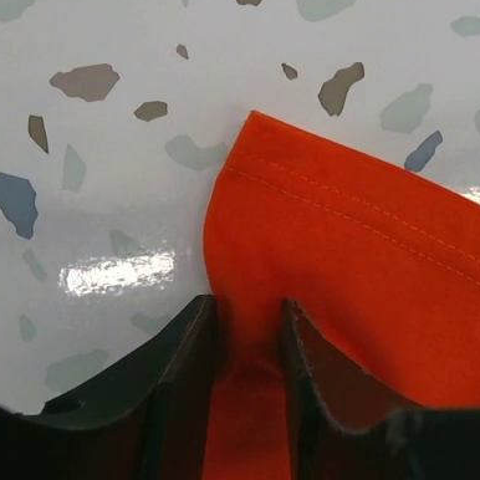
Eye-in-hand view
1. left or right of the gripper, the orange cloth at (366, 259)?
Should be right.
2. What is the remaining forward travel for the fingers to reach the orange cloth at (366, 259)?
Looks like 0.012 m.
